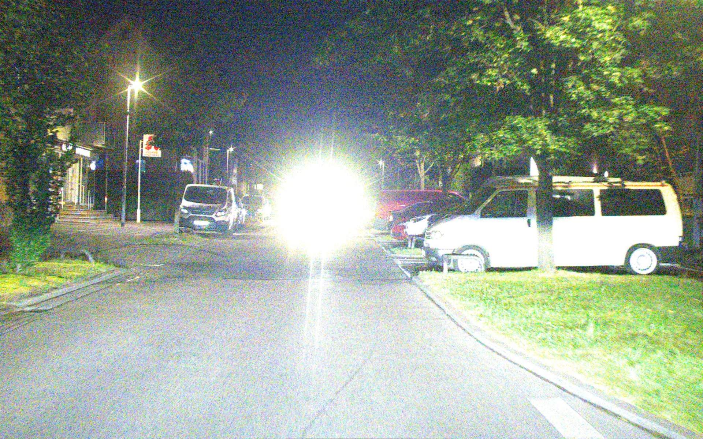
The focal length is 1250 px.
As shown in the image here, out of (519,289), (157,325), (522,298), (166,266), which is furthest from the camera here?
(166,266)

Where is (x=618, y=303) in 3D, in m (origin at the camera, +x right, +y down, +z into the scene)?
(3.62, 1.17, 16.84)

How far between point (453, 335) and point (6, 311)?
19.4 ft

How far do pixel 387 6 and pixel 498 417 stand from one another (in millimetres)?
12946

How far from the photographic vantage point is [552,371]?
10.6 m

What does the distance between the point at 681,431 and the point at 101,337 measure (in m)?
7.23

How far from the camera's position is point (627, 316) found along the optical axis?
15209 mm

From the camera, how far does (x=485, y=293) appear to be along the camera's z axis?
19064 mm

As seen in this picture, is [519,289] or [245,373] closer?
[245,373]

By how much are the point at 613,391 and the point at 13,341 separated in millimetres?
6508

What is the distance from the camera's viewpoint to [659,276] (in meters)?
23.1

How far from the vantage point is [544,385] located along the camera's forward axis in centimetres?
1027

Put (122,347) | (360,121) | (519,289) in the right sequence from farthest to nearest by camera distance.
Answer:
(360,121) > (519,289) > (122,347)

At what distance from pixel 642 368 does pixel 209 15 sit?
105 feet

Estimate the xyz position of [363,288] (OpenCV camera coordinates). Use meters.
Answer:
(0.24, 1.26, 21.72)

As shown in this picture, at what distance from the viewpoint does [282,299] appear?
18895 millimetres

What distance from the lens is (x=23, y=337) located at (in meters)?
13.4

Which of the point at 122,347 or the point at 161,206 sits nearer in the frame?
the point at 122,347

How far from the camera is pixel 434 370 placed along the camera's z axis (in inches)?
439

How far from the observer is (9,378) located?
1038 centimetres

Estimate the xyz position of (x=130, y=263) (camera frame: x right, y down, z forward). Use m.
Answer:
(-4.86, 1.06, 27.83)

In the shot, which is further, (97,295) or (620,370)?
(97,295)

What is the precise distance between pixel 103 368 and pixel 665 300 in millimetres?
9385
